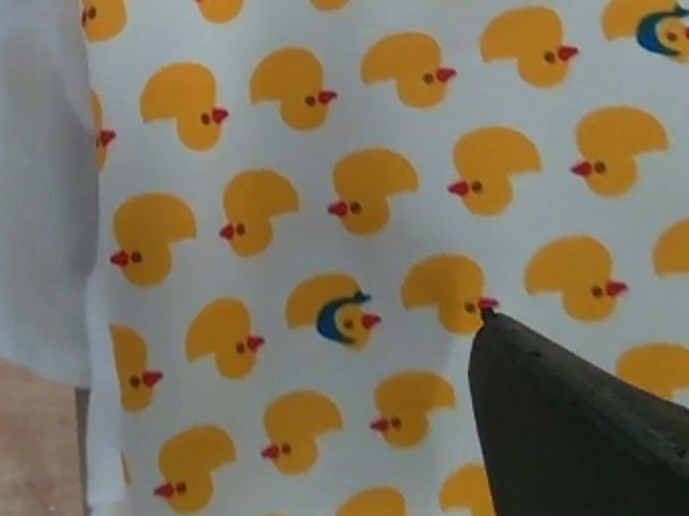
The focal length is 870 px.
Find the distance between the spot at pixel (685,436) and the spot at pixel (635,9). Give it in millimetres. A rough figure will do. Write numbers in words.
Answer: Ninety-two millimetres.
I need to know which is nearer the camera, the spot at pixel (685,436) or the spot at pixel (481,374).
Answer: The spot at pixel (685,436).
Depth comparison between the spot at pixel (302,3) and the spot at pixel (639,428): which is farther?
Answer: The spot at pixel (302,3).
